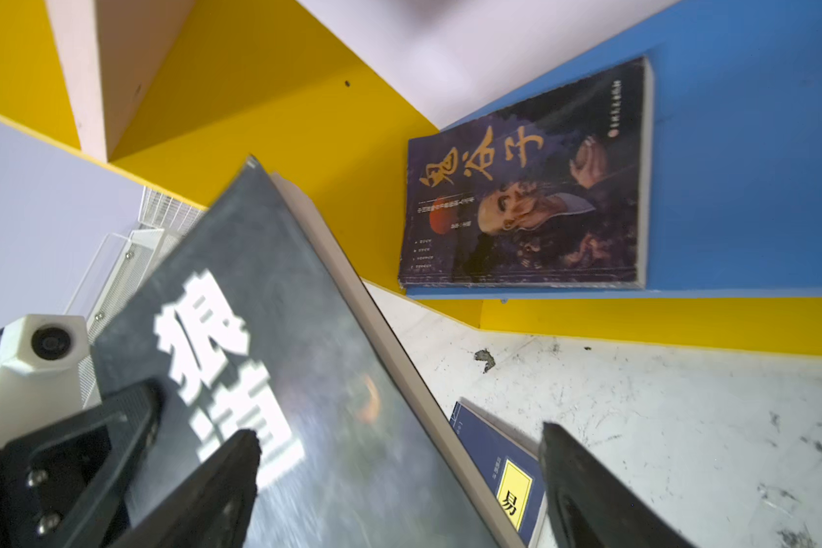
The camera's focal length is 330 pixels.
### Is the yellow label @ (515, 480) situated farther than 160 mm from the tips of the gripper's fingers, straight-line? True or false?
true

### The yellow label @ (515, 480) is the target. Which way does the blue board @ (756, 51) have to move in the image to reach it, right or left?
left

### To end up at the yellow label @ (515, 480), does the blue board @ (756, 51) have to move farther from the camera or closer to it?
farther

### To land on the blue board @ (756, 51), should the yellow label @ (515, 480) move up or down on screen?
up

